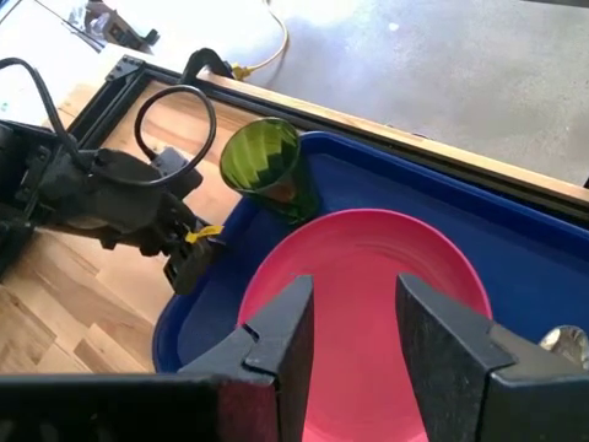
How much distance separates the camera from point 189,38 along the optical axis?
2249 mm

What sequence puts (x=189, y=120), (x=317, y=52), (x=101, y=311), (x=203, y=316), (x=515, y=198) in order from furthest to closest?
(x=317, y=52)
(x=189, y=120)
(x=101, y=311)
(x=203, y=316)
(x=515, y=198)

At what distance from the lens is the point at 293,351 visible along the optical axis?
69 mm

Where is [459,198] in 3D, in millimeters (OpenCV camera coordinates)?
(179, -25, 420)

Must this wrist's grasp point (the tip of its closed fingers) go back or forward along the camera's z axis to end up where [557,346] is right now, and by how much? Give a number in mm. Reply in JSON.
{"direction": "forward", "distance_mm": 226}

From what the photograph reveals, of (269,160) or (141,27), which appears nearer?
(269,160)

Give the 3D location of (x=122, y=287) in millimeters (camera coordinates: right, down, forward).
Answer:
(-234, 91, 557)

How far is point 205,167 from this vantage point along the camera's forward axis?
0.593m

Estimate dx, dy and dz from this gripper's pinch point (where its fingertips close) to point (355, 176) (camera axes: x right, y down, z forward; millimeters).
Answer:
(58, -74, 384)

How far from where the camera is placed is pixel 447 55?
1577 mm

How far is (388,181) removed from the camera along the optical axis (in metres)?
0.473

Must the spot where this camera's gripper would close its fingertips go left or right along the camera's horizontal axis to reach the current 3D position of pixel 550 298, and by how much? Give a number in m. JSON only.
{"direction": "right", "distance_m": 0.225}

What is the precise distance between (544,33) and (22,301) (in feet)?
5.938

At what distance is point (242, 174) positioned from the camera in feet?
1.350

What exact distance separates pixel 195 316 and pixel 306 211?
18.0 centimetres

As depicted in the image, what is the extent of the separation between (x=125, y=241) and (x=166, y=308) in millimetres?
97

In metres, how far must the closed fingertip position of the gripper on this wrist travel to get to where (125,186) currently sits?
0.277

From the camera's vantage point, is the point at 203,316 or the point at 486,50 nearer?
the point at 203,316

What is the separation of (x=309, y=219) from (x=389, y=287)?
5.32 inches

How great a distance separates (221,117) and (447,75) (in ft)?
4.045

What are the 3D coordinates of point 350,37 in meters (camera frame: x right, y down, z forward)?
(0.259, -0.846, 1.816)

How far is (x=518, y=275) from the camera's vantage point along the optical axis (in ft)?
1.242

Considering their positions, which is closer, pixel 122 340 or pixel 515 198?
pixel 515 198

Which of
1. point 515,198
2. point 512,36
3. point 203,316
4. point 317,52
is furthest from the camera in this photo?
point 317,52

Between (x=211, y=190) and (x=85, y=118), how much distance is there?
1.038 feet

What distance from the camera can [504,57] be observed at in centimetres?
147.6

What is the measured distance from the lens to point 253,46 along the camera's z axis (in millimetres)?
2031
